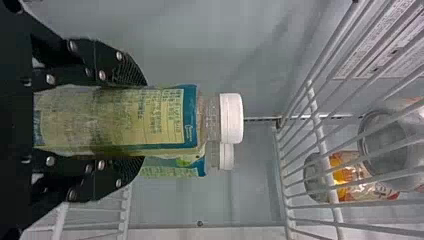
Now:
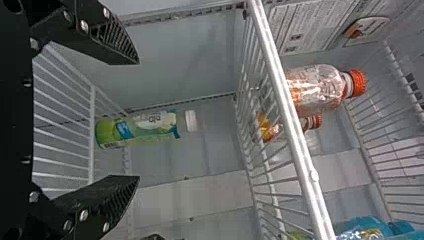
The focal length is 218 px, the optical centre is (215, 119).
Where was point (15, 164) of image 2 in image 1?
on the gripper
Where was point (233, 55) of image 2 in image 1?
[298, 68]
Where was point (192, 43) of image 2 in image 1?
[248, 40]
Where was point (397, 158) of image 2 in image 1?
out of view
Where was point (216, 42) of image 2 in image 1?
[283, 43]
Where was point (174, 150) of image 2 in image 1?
[190, 183]
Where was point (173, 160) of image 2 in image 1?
[186, 196]
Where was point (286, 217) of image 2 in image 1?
out of view
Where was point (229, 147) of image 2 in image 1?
[262, 190]
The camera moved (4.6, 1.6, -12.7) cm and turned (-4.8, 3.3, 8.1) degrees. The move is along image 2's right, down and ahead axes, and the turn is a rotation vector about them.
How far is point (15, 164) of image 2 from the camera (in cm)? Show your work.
Match in image 1: it moves with the camera, so can't triangulate
Estimated depth ≈ 7.4 cm
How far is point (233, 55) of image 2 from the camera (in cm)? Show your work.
Match in image 1: (298, 68)
Lens distortion: small
With the camera's turn undone = (298, 68) rotated by (4.8, -3.3, -8.1) degrees = (277, 39)
Disparity in x = 277 - 233 = 44 px
Pixels from centre = 277 - 215 = 62 px
Depth = (focal length × move right - pixels from centre × move ahead) / disparity = (218 × 4.6 - 62 × (-12.7)) / 44 = (1002.8 - (-787.4)) / 44 = 1790.2 / 44 = 40.7 cm
